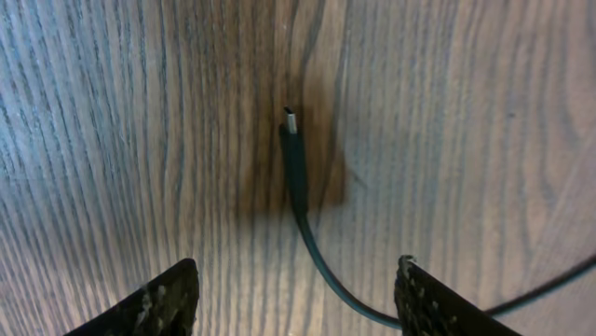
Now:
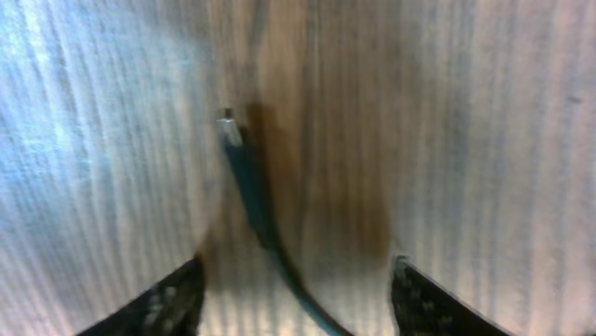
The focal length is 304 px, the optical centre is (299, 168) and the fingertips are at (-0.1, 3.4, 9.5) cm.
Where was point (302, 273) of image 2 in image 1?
[318, 239]
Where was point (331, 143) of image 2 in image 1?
[349, 138]
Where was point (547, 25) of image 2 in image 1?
[494, 63]
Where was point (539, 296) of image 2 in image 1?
[487, 262]
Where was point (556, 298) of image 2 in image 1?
[498, 263]
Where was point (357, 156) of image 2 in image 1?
[366, 145]
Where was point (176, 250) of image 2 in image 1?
[223, 217]
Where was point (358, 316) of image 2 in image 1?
[356, 278]
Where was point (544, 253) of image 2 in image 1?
[491, 227]
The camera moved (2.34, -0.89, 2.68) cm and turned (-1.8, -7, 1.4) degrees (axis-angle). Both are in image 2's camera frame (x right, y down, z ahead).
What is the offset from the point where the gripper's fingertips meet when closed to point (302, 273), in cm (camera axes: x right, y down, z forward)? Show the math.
Same point in image 1: (318, 239)
Lens distortion: small
Corrected for the turn = (318, 239) rotated by (1.8, 7, -1.4) degrees = (357, 229)
Disparity in x = 357 - 302 = 55 px
Pixels from centre = 357 - 299 = 58 px
Depth = (focal length * move right - pixels from centre * move ahead) / disparity = (304 * 2.34 - 58 * 2.68) / 55 = (711.36 - 155.44) / 55 = 555.92 / 55 = 10.1 cm
Right of the camera = (x - centre x) * depth / focal length = (302 - 299) * 10.1 / 304 = 0.1 cm
Down from the camera = (y - centre y) * depth / focal length = (273 - 168) * 10.1 / 304 = 3.5 cm
Offset = (right, down, depth) - fingertips = (0.1, 3.5, 10.1) - (-0.1, 3.4, 9.5) = (0.2, 0.1, 0.6) cm
If I closed now, would that point be between the fingertips? yes
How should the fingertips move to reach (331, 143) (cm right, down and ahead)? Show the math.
Same point in image 1: (349, 138)
Lens distortion: small
Corrected for the turn = (349, 138) rotated by (1.8, 7, -1.4) degrees = (387, 126)
Disparity in x = 387 - 331 = 56 px
Pixels from centre = 387 - 299 = 88 px
Depth = (focal length * move right - pixels from centre * move ahead) / disparity = (304 * 2.34 - 88 * 2.68) / 56 = (711.36 - 235.84) / 56 = 475.52 / 56 = 8.5 cm
Right of the camera = (x - centre x) * depth / focal length = (331 - 299) * 8.5 / 304 = 0.9 cm
Down from the camera = (y - centre y) * depth / focal length = (143 - 168) * 8.5 / 304 = -0.7 cm
Offset = (right, down, depth) - fingertips = (0.9, -0.7, 8.5) - (-0.1, 3.4, 9.5) = (1.0, -4.1, -1.0) cm
If I closed now, would that point be between the fingertips? no
